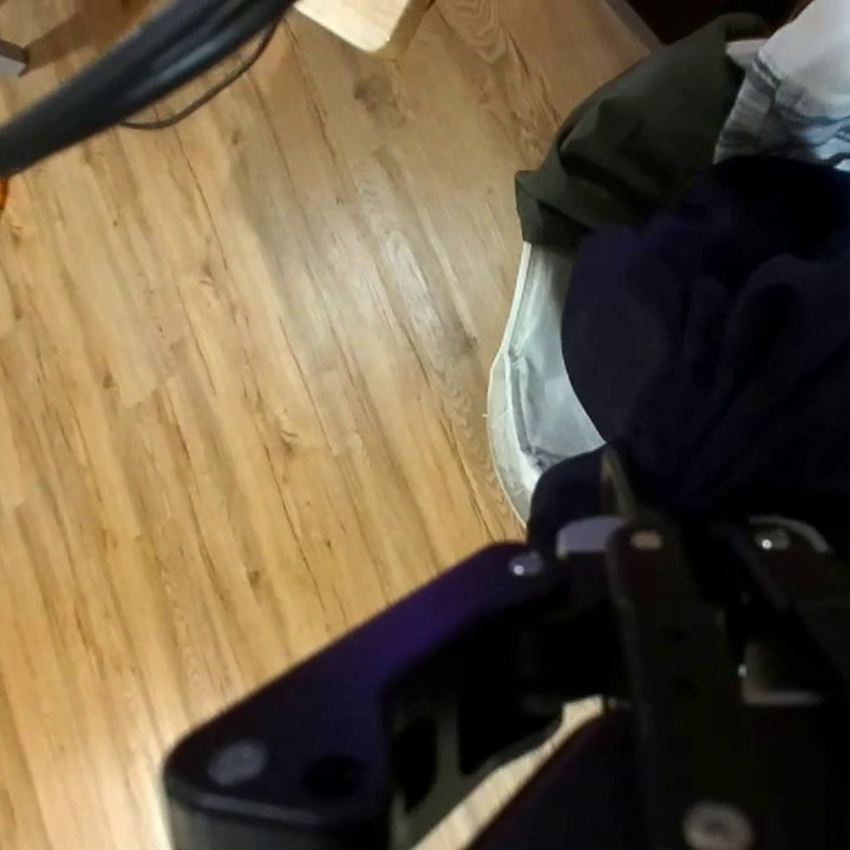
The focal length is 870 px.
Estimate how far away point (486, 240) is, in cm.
133.5
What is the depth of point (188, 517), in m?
1.642
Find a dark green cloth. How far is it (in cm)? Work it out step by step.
Location: (638, 133)
Edges: (521, 229), (737, 67)
Span in pixels = sqrt((737 - 521)**2 + (229 - 67)**2) = 270 px
True span ~ 13.3 cm
Distance = focal length * true span / span in pixels = 870 * 13.3 / 270 = 42.9 cm
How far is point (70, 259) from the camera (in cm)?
179.3
